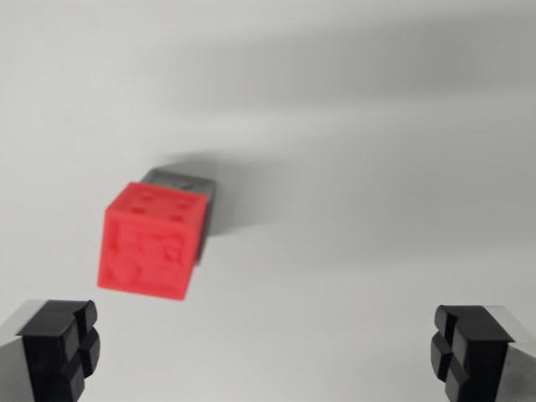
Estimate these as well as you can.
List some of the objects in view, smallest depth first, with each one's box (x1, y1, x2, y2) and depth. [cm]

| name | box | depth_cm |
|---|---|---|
| red cube | [98, 183, 209, 300] | 25.8 |
| gray cube | [142, 168, 216, 263] | 34.5 |

